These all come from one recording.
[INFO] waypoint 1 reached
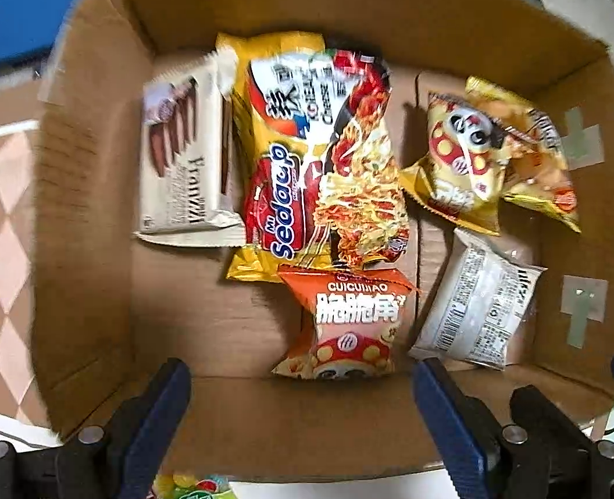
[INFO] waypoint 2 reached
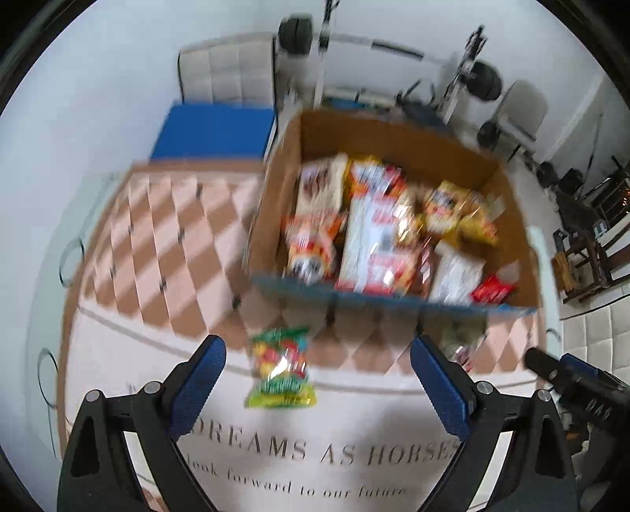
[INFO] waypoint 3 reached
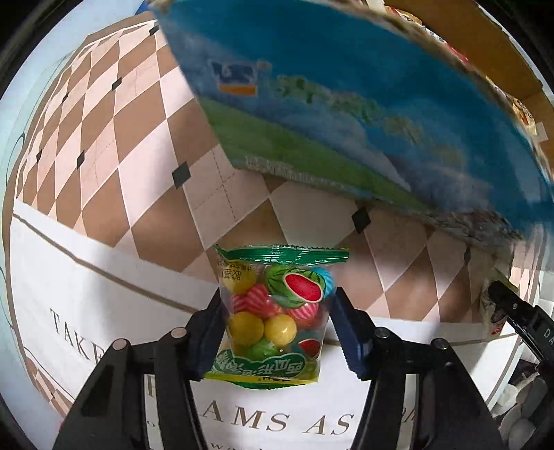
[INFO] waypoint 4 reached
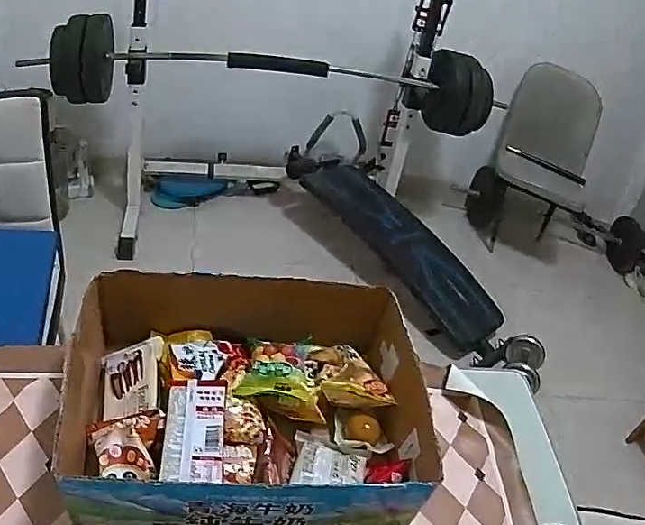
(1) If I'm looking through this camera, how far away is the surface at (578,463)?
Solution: Around 156.1cm.
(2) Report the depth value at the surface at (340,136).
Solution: I'd say 224.8cm.
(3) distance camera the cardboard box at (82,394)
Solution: About 48.5cm from the camera.
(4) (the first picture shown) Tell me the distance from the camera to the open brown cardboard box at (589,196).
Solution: Somewhere near 19.3cm.
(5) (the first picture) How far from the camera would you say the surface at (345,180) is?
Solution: 20.5cm from the camera.
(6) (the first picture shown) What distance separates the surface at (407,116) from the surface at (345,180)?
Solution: It's about 9.0cm.
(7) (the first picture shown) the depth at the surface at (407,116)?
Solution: Roughly 24.7cm.
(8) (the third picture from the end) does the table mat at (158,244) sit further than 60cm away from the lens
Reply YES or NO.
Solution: NO
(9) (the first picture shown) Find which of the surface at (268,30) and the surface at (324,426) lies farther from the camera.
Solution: The surface at (268,30), by depth.
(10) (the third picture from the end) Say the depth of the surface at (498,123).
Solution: It's about 122.7cm away.
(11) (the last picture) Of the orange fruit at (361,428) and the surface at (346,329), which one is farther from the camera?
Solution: The surface at (346,329) sits farther back.
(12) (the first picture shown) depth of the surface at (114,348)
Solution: Its depth is about 19.2cm.
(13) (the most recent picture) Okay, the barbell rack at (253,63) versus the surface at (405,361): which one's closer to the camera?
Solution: The surface at (405,361).
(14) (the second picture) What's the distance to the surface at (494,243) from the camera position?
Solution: Looks like 29.1cm.
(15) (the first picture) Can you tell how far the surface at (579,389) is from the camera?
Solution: I'd say 17.8cm.
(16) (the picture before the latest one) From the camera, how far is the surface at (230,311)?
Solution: It's roughly 9.1cm from the lens.
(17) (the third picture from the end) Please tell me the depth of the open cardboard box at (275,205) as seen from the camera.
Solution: Around 26.2cm.
